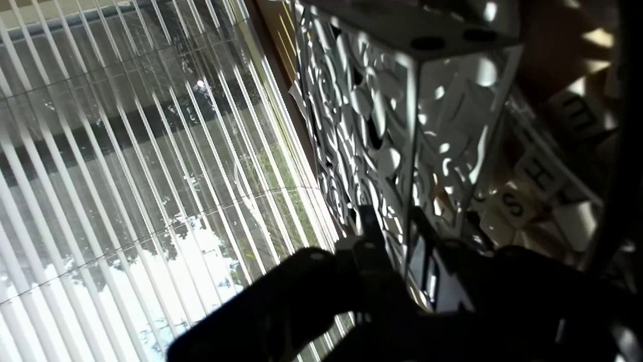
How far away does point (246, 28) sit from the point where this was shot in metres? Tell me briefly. Point (246, 28) lies at roughly 0.507 m from the camera.
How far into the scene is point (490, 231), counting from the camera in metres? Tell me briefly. From the lens, point (490, 231) is about 0.186 m away.
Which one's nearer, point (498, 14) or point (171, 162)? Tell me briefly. Looking at point (498, 14) and point (171, 162), what sits nearer the lens is point (498, 14).
